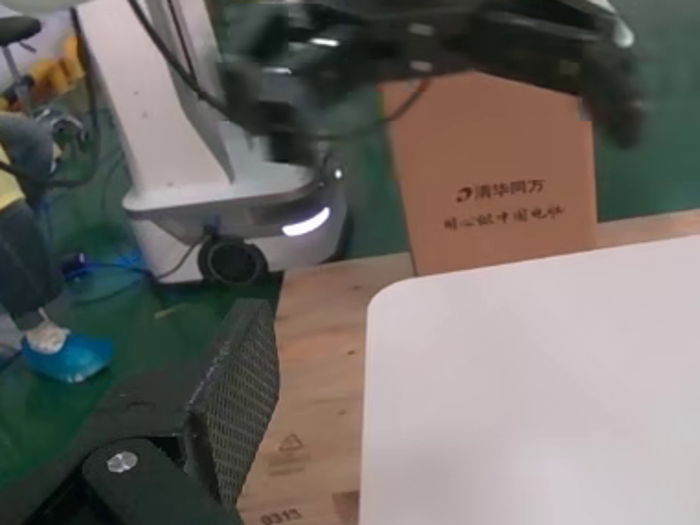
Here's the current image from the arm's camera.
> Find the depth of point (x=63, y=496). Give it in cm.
~10.4 centimetres.
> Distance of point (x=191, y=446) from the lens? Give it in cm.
~11.7 centimetres.
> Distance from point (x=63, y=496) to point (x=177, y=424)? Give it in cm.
~1.6 centimetres.
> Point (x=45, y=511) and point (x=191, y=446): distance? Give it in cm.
~2.1 centimetres.
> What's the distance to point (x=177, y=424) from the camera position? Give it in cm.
~11.3 centimetres.
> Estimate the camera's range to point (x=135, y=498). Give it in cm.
~9.6 centimetres.
